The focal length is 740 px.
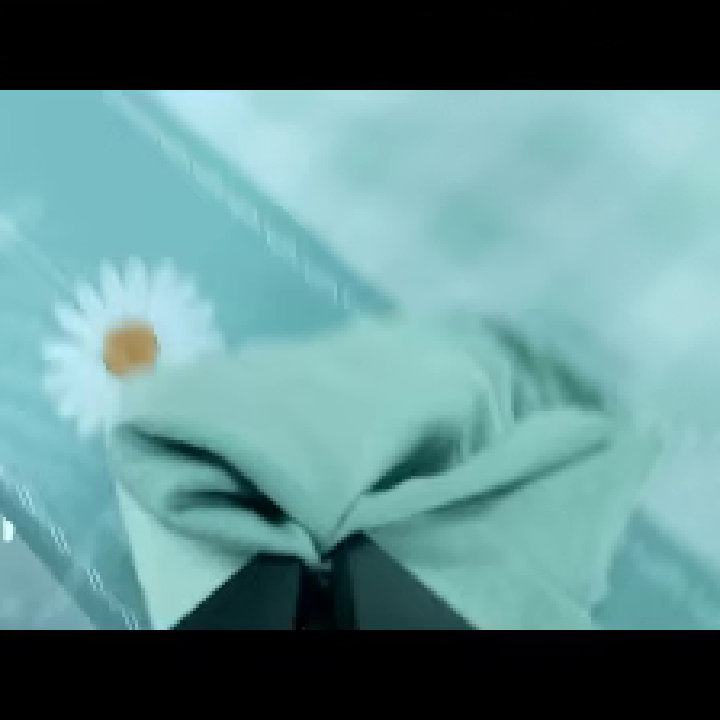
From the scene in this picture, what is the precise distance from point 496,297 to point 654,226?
0.087 m

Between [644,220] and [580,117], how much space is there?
0.229 ft

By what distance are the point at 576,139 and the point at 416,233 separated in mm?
100

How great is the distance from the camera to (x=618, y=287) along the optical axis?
0.389m

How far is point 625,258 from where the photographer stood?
0.390 metres

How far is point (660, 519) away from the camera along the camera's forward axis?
1.217ft

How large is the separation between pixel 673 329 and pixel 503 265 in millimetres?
93

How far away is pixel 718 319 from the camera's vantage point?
0.374m

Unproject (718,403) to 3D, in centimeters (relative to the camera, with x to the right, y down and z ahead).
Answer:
(20.3, 0.2, 37.0)

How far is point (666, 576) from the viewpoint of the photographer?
367 millimetres

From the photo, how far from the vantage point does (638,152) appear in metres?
0.397

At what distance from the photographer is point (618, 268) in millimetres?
390

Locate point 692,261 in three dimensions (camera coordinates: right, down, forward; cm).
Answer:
(19.5, -7.1, 38.0)

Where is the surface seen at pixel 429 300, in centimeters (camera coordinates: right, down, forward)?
(6.6, -5.7, 41.8)

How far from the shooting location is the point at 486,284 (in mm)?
410

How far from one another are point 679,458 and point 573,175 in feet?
0.531

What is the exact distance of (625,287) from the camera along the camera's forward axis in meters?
0.388

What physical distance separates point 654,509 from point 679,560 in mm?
27
